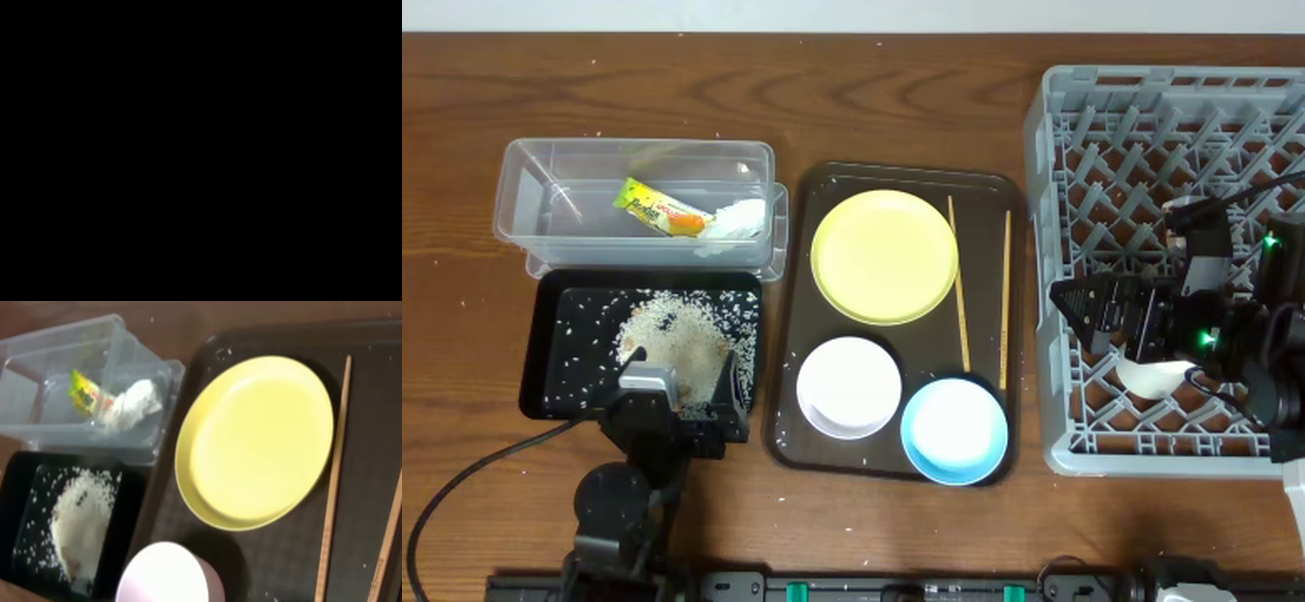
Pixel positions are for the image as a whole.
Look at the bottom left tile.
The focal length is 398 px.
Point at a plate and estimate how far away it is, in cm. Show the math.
Position in the image: (253, 439)
Endpoints: (254, 357), (254, 528)
Apparent size = 528 - 357 = 171 px
Real size ~ 18.1 cm
Distance = focal length * real size / apparent size = 398 * 18.1 / 171 = 42.1 cm
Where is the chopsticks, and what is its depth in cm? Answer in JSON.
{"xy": [333, 489], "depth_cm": 35.7}
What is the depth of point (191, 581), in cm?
41.3
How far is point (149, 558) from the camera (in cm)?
40.2
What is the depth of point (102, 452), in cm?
54.6
